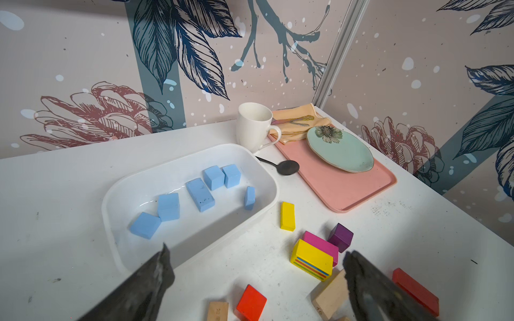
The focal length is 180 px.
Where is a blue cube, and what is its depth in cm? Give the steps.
Location: (143, 228)
Endpoints: (136, 219), (154, 231)
Span in the image = √((154 − 136)² + (231 − 219)²) = 22 px
Physical span ≈ 3.4 cm
Distance = focal length × physical span ÷ span in the image = 180 × 3.4 ÷ 22 = 27.8 cm
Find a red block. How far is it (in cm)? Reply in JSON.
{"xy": [402, 279], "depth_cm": 29.5}
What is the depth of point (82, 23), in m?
0.31
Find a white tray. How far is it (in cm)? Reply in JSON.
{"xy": [191, 234], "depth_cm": 29.5}
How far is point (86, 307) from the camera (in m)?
0.21
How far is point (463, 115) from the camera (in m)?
0.47
